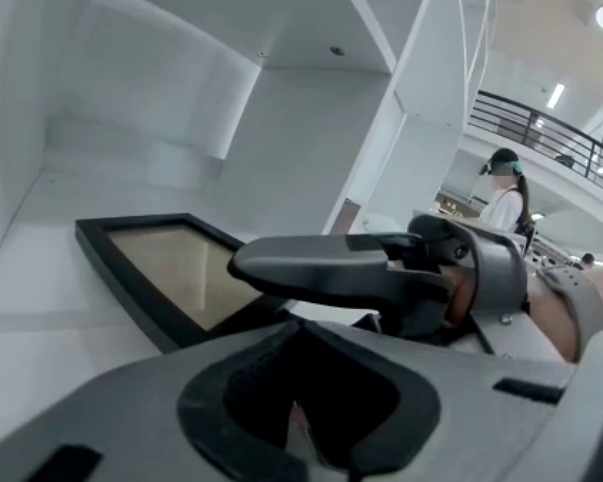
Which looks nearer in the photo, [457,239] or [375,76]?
[457,239]

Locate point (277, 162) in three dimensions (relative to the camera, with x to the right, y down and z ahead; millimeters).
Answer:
(-31, -102, 266)

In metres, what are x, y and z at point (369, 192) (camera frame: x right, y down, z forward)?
(0.299, -0.210, 0.905)

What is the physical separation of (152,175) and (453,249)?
1.190 feet

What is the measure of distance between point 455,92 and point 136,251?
2.607ft

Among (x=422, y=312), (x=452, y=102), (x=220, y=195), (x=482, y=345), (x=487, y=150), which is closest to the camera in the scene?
(x=482, y=345)

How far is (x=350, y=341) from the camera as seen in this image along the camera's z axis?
0.284 feet

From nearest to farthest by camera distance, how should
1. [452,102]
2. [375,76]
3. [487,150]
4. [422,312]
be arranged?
[422,312]
[375,76]
[452,102]
[487,150]

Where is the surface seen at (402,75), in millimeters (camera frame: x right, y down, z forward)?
(321, -510, 523)

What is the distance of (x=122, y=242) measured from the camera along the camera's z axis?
14.6cm

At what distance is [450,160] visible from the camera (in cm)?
71.7

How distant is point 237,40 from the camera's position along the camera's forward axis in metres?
0.208

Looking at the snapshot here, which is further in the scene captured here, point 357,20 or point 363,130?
point 363,130

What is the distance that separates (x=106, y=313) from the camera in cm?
10.3

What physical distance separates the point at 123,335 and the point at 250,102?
13.52 inches

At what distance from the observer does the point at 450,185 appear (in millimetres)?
4412

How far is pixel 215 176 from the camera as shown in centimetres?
34.6

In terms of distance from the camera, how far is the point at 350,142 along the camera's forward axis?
0.205 meters

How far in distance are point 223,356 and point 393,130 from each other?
97.1 centimetres

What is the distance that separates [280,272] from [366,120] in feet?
0.587

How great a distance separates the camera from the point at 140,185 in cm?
25.8

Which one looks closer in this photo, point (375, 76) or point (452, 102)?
point (375, 76)

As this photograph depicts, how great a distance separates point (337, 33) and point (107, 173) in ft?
1.052
